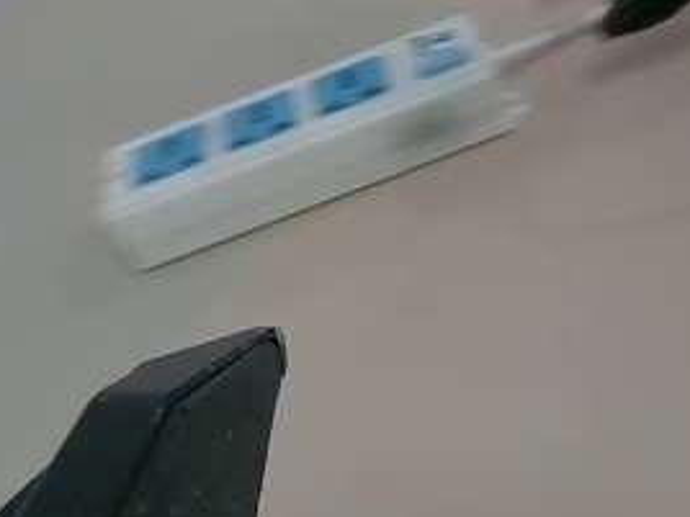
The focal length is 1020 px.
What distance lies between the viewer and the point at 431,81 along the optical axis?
0.415 meters

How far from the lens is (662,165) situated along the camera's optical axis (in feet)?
1.224

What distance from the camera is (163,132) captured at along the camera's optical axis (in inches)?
18.51

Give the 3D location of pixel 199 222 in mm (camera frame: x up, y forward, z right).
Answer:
(15, 438, -59)

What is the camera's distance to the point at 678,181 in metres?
0.363

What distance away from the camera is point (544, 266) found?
359 millimetres

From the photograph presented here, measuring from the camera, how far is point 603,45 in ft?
1.449

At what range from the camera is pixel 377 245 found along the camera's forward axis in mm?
403

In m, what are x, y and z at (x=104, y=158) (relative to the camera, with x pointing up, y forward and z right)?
(0.050, 0.534, -0.117)

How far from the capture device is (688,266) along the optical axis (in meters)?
0.332

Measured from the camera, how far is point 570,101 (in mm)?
422

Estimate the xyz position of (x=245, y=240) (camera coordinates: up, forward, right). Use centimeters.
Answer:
(0.7, 43.9, -4.0)

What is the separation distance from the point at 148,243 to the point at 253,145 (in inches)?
2.37
